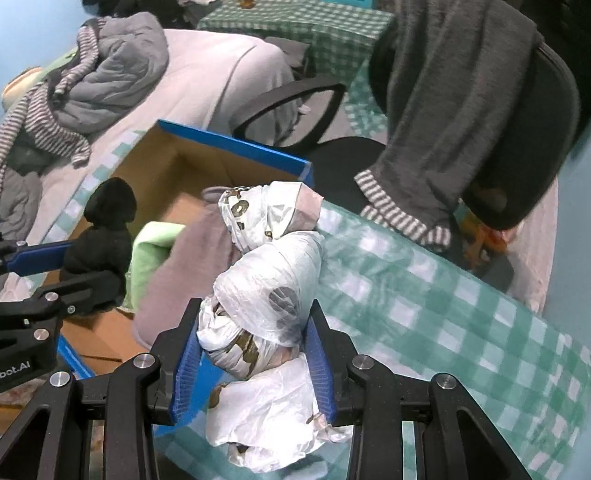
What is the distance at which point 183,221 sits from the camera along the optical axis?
1.264 ft

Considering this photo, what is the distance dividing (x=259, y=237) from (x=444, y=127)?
1.695 feet

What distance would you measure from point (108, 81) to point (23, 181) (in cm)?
52.5

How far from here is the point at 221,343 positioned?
0.10 meters

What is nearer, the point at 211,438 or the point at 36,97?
the point at 211,438

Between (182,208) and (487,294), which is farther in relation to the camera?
(182,208)

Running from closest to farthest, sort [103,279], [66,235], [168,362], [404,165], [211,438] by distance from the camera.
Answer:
[168,362] → [211,438] → [103,279] → [66,235] → [404,165]

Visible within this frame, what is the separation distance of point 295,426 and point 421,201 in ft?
1.89

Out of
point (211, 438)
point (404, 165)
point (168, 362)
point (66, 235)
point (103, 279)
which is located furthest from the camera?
point (404, 165)

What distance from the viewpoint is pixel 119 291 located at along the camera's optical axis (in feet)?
0.47

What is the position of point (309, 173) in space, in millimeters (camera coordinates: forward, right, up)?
(267, 14, 62)

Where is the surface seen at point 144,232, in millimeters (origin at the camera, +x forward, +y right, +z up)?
(306, -177, 8)

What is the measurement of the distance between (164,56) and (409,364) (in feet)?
4.40

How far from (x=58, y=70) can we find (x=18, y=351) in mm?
1294

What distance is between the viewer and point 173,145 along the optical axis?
37.1 cm

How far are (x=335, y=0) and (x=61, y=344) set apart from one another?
6.917 feet

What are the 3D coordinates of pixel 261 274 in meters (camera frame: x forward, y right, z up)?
(0.104, -0.012, -0.012)

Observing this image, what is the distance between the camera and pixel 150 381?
68mm

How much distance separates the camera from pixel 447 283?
320mm

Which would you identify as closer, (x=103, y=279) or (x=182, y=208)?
(x=103, y=279)

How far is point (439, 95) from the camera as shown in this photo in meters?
0.45

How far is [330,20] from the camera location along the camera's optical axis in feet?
3.91

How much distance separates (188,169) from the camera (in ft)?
1.37
